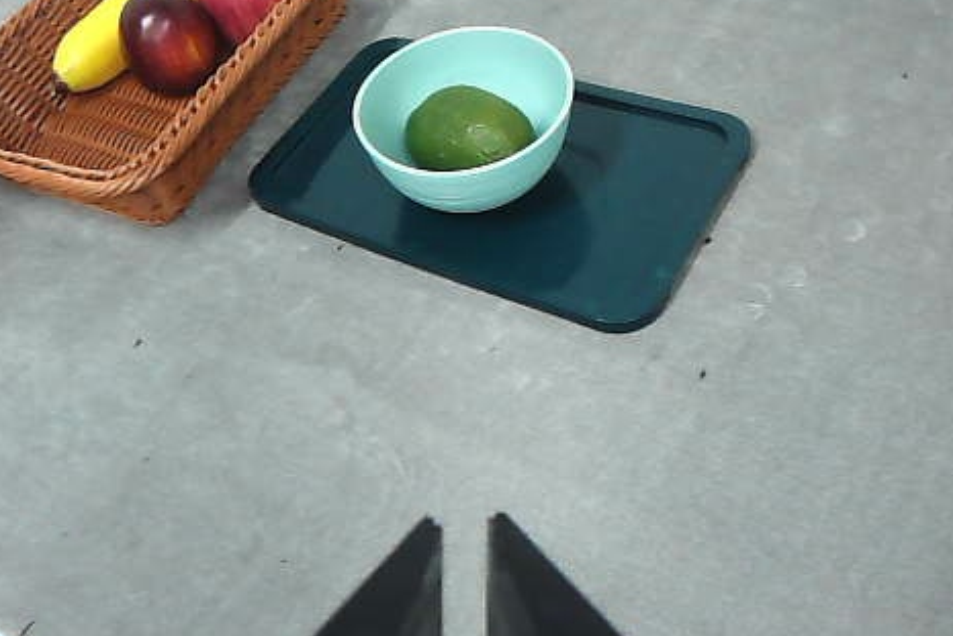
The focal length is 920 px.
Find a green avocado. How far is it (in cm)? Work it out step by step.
Pixel: (465, 125)
Edges: (408, 145), (519, 108)
Size in pixels = sqrt((519 - 408)**2 + (145 - 108)**2) = 117 px
Real size ~ 6.3 cm
Depth = focal length * real size / size in pixels = 920 * 6.3 / 117 = 49.5 cm
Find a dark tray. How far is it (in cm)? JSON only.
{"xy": [596, 246], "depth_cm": 48.9}
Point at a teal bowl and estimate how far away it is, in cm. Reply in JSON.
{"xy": [506, 62], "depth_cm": 52.0}
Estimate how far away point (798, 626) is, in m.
0.361
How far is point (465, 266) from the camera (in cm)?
49.7
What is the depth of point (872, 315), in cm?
44.0
